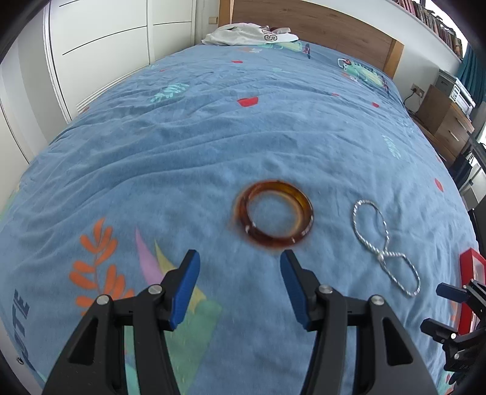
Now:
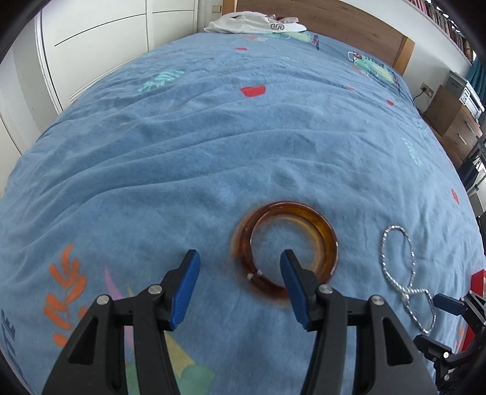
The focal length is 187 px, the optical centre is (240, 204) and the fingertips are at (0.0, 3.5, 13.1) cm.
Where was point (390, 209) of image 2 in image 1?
[361, 188]
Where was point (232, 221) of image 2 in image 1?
[234, 193]
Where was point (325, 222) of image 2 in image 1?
[303, 195]
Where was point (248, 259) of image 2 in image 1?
[245, 219]
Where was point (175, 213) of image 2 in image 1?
[192, 189]
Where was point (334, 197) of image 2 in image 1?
[310, 178]
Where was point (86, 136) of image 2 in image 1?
[109, 137]
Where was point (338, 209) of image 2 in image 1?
[314, 186]
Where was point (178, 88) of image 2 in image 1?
[186, 99]
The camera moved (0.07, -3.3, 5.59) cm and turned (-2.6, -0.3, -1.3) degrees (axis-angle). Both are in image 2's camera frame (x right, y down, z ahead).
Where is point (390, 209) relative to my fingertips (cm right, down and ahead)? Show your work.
Same point in image 1: (361, 188)
Lens distortion: too large to triangulate
Estimated depth ≈ 15.8 cm
Right of the camera ≈ 16.6 cm
Down from the camera ≈ 0.5 cm
Offset = (right, down, depth) − fingertips = (16.6, 0.5, 15.8) − (0.0, 3.5, 13.1) = (16.6, -3.0, 2.7) cm
If I closed now, would that point be between the fingertips? no
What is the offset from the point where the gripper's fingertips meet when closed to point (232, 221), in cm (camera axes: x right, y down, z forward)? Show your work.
Same point in image 1: (234, 193)
Lens distortion: small
With the camera's turn undone = (234, 193) rotated by (2.6, 0.3, 1.3) degrees = (235, 184)
Disparity in y = 184 − 221 = -37 px
Pixels from centre = 184 − 204 = -20 px
Depth = (focal length × move down − pixels from centre × move ahead) / disparity = (187 × (-3.3) − (-20) × 5.59) / (-37) = (-617.1 − (-111.8)) / (-37) = -505.3 / (-37) = 13.7 cm
Right of the camera = (x − centre x) × depth / focal length = (232 − 240) × 13.7 / 187 = -0.6 cm
Down from the camera = (y − centre y) × depth / focal length = (221 − 204) × 13.7 / 187 = 1.2 cm
Offset = (right, down, depth) − fingertips = (-0.6, 1.2, 13.7) − (0.0, 3.5, 13.1) = (-0.6, -2.3, 0.6) cm
If I closed now, would that point be between the fingertips? no
